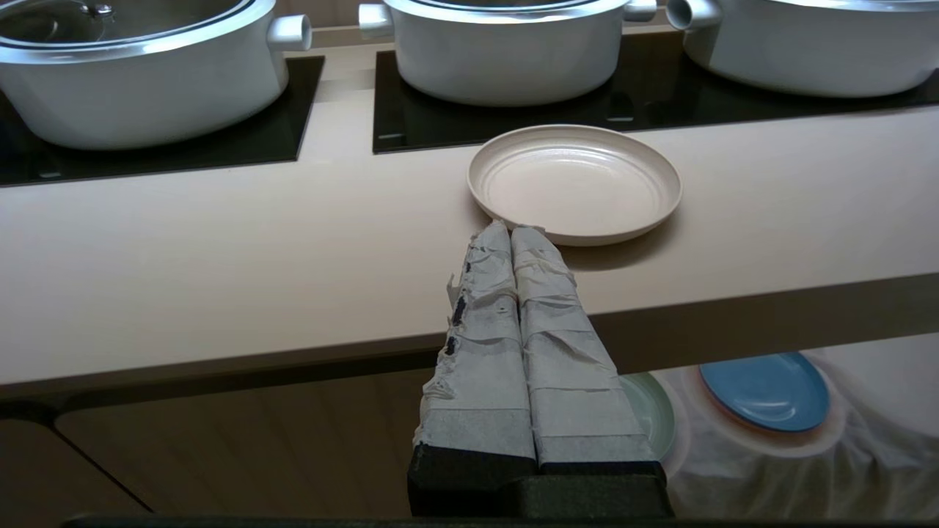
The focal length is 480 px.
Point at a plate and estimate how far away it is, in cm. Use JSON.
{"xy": [572, 180], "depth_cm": 46.7}
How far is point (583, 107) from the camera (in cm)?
61.1
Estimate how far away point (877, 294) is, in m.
0.378
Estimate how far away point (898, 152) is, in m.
0.515
